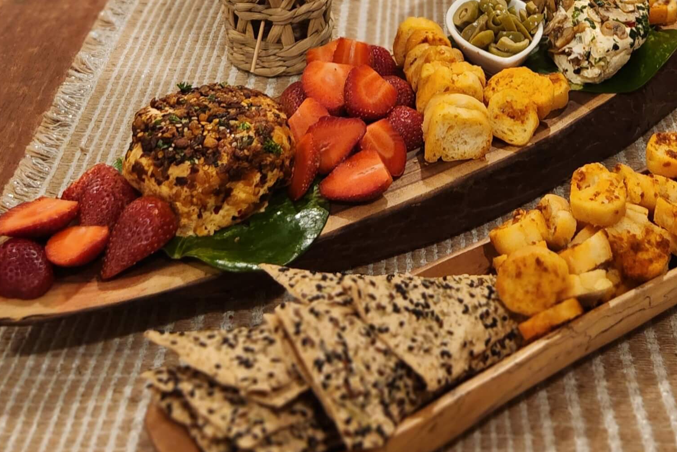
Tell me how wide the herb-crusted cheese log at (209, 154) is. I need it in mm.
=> Just about 99 mm.
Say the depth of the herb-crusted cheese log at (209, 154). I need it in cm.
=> About 85.0 cm.
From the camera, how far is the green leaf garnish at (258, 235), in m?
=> Its depth is about 0.855 m.
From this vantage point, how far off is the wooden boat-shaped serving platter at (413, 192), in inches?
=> The wooden boat-shaped serving platter at (413, 192) sits about 35.1 in away.
